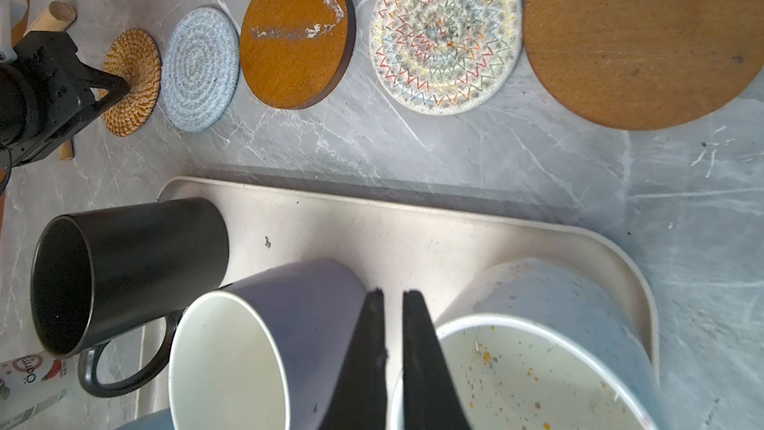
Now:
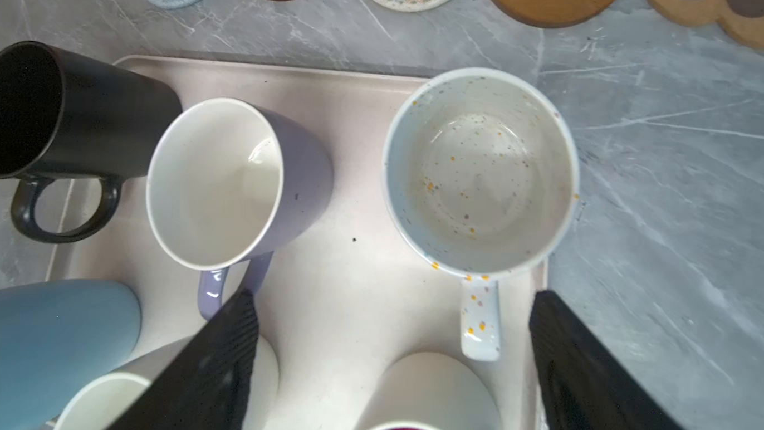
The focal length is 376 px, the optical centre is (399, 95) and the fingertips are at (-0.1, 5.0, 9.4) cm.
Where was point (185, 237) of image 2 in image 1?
out of view
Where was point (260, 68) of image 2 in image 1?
[288, 192]
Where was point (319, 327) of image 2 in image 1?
out of view
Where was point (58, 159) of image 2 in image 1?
[106, 327]
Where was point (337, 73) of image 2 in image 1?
[365, 203]
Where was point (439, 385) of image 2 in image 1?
out of view
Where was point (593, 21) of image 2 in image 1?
[710, 118]
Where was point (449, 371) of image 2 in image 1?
out of view
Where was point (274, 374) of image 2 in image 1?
out of view
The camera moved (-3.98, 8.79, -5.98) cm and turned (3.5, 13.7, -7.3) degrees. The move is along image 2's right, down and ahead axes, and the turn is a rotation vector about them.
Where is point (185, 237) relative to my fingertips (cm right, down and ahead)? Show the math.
Same point in image 1: out of view, so can't triangulate
Depth: about 22.0 cm
Right of the camera: about -12.5 cm
Down from the camera: about 7.8 cm
From the fingertips = (right, down, depth) - fingertips = (-12.5, 7.8, 22.0) - (-0.1, 5.0, 9.4) = (-12.4, 2.8, 12.6) cm
If I closed now, would that point be between the fingertips? no
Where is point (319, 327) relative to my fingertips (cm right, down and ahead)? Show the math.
Same point in image 1: out of view, so can't triangulate
Depth: about 26.4 cm
Right of the camera: about -5.6 cm
Down from the camera: about 15.3 cm
From the fingertips = (right, down, depth) - fingertips = (-5.6, 15.3, 26.4) - (-0.1, 5.0, 9.4) = (-5.5, 10.3, 17.0) cm
If I closed now, would that point be between the fingertips? no
